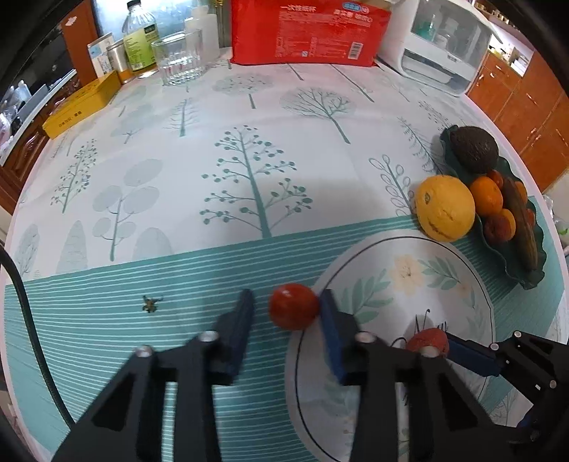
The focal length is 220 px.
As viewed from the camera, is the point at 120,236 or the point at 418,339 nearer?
the point at 418,339

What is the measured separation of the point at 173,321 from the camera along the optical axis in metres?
0.122

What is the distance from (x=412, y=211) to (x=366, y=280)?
83 millimetres

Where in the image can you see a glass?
(177, 57)

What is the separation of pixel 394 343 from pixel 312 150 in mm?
173

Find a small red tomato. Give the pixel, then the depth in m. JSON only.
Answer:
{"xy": [293, 310], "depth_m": 0.111}

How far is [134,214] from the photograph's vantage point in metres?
0.153

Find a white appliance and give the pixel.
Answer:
[444,46]

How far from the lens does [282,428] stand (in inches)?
3.87

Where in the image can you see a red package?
(309,32)

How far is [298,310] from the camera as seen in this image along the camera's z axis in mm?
111

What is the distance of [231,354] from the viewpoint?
0.073m

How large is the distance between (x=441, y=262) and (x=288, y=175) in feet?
0.493

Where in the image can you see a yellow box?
(82,103)

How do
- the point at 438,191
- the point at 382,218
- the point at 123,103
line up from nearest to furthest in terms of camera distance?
the point at 438,191 < the point at 382,218 < the point at 123,103

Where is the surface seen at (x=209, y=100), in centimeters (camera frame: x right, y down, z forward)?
(-9.4, -17.9, 22.4)

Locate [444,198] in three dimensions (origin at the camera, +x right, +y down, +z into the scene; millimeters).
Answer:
(118, -31, 126)

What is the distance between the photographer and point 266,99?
225mm

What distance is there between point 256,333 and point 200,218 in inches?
3.60

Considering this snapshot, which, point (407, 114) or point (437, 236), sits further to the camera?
point (407, 114)

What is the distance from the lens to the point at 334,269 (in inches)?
5.64

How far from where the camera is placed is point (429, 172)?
0.631 ft
